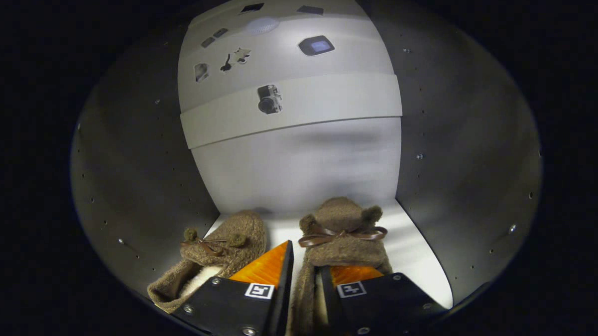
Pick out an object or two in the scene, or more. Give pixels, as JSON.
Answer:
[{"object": "lowest pale band", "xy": [339, 101]}, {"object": "star-shaped sticker", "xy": [241, 55]}, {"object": "round white disc", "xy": [262, 24]}]

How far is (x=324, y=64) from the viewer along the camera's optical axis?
0.569 feet

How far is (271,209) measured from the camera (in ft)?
0.91

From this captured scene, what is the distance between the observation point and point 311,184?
0.24 meters

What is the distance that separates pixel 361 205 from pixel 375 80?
225 mm

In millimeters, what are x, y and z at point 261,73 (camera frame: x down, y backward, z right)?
(-148, -184, -53)

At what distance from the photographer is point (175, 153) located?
0.657 feet

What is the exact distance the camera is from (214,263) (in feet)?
0.36

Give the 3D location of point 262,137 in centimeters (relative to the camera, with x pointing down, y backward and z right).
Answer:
(-4.9, -21.8, -5.0)

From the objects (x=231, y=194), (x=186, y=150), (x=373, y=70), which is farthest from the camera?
(x=231, y=194)

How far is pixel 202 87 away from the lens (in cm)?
19.3

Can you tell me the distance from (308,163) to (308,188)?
0.05 meters

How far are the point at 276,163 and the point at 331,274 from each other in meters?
0.18

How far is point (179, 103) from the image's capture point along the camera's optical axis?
7.97 inches

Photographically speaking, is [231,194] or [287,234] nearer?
[287,234]

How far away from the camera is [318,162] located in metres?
0.23

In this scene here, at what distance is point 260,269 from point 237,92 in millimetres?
235
